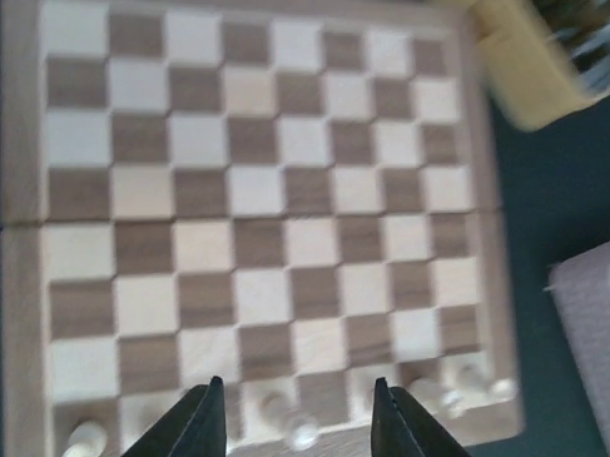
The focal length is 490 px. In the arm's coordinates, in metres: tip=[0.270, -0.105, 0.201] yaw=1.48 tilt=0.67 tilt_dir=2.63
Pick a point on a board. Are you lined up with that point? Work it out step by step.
Board: at (249, 193)
Going straight down, the gripper lands at: (203, 351)
Error right in the picture ≈ 0.022 m
Error up in the picture ≈ 0.086 m
Picture right, in the arm's axes = (cos(yaw), sin(yaw)) = (cos(1.48), sin(1.48)) = (0.091, 0.996)
Picture up, in the arm's axes = (-sin(yaw), cos(yaw)) = (-0.996, 0.091)
Move = error right * picture right + error up * picture up = 0.022 * (0.091, 0.996) + 0.086 * (-0.996, 0.091) = (-0.084, 0.030) m
Goal = tip + move = (0.270, -0.105) + (-0.084, 0.030) = (0.186, -0.075) m
Distance to move = sqrt((-0.084)^2 + 0.030^2) = 0.089 m
Lined up (within 0.02 m)? 0.089 >= 0.02, so no
